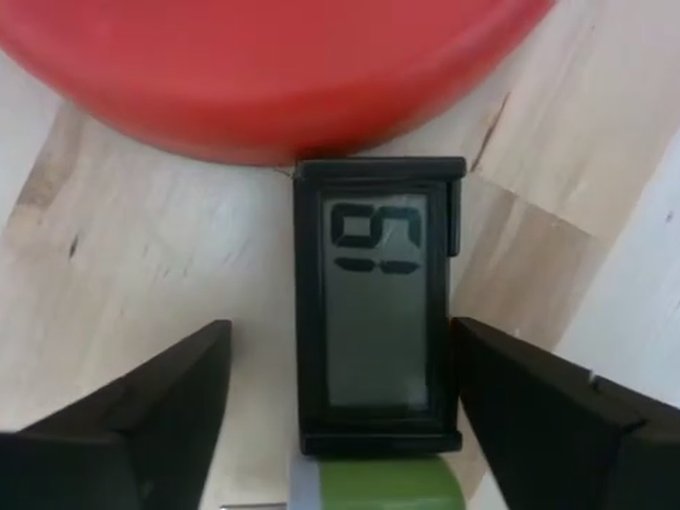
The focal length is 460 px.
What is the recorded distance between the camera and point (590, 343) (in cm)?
11.2

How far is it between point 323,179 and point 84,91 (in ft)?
0.159

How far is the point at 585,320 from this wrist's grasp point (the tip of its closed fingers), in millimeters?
56

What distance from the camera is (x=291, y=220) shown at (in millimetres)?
104

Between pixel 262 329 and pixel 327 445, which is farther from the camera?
pixel 262 329

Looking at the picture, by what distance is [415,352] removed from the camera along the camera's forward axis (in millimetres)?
89

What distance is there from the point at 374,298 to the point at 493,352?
0.080 ft

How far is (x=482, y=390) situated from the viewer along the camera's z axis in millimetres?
93

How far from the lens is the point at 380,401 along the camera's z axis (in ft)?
0.292

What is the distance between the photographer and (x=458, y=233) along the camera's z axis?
91 millimetres

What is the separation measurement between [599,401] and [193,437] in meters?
0.064

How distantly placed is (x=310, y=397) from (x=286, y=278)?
1.15 inches

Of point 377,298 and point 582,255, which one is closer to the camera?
point 377,298

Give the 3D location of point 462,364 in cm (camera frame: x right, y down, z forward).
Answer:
(2.6, 2.4, 10.1)

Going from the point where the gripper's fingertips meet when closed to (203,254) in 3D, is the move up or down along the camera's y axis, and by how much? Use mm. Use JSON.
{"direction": "up", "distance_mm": 20}

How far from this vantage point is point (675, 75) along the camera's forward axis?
108 mm

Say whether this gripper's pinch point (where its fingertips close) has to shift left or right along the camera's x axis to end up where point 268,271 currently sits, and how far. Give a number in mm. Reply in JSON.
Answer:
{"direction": "left", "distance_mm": 18}

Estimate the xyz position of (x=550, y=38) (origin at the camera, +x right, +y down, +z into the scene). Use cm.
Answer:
(4.7, -4.8, 10.6)

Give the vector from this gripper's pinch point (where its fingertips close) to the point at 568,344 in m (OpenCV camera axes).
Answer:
(0.052, 0.001, 0.001)

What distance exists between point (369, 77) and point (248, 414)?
7.8 centimetres

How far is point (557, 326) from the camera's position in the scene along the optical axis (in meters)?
0.111

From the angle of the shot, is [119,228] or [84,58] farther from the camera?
[119,228]

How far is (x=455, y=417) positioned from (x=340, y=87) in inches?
2.64

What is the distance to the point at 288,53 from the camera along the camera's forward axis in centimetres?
7.9

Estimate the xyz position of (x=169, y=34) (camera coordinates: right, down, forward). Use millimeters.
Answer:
(-29, -38, 76)
